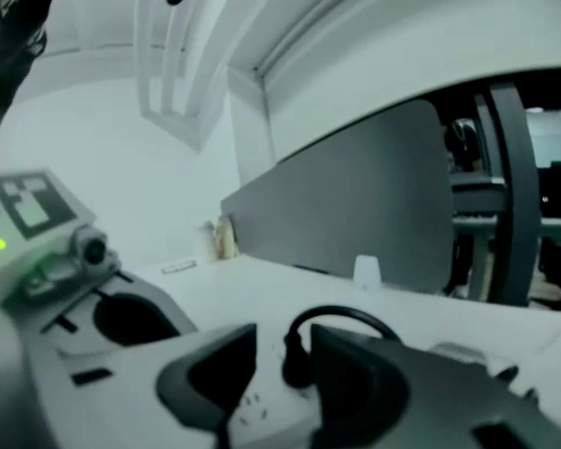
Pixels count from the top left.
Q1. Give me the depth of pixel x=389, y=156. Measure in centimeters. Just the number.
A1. 19.5

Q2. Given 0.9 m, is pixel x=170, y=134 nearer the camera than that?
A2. no

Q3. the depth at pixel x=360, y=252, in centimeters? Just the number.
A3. 25.7

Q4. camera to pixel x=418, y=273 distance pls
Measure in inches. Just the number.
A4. 7.3

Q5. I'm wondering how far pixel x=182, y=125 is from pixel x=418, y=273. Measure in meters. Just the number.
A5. 1.854

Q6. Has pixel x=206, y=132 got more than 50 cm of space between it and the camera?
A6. yes

